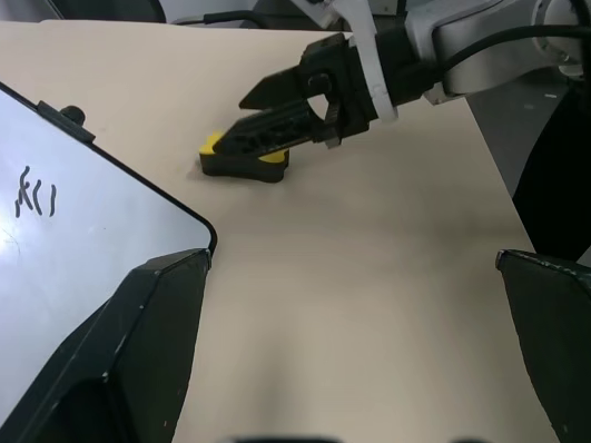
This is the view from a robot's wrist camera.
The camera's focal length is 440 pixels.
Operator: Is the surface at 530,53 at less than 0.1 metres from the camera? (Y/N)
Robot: N
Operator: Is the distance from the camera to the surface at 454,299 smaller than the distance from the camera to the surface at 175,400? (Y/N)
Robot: N
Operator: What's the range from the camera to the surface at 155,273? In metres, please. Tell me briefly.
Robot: 0.076 metres, roughly.
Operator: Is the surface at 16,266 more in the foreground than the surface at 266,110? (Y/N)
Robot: Y
